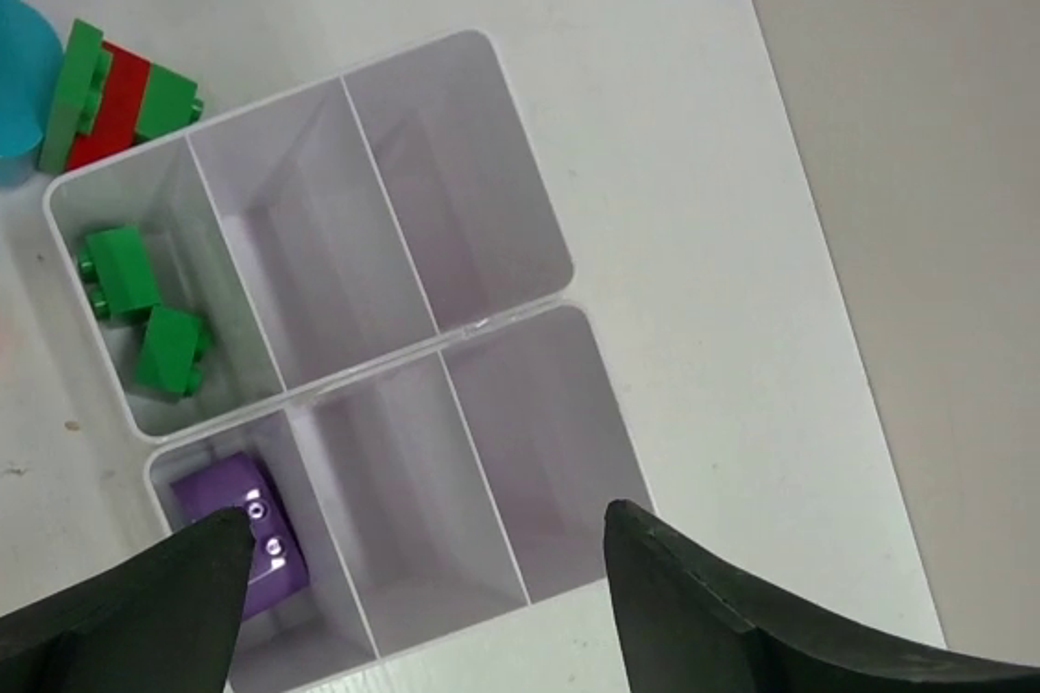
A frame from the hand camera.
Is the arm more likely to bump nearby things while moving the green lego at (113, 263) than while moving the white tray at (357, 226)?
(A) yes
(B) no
(B)
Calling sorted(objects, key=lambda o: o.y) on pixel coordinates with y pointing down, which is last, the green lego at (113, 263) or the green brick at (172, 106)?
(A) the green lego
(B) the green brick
(A)
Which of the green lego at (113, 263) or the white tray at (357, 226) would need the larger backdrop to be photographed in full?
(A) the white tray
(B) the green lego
(A)
